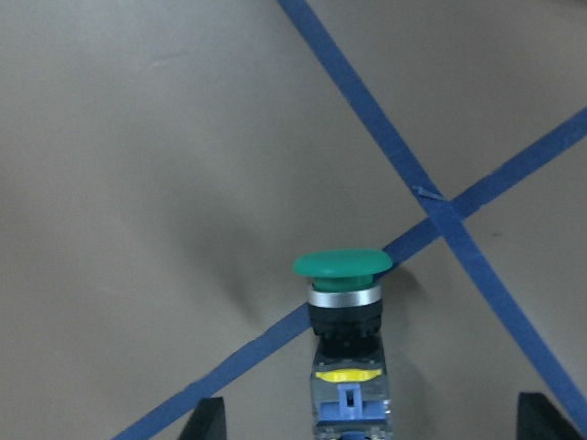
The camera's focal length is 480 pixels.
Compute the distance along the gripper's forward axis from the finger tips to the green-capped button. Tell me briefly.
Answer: 1.8 cm more.
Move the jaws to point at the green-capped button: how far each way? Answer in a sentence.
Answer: The offset is 1.0 cm left and 4.2 cm up.
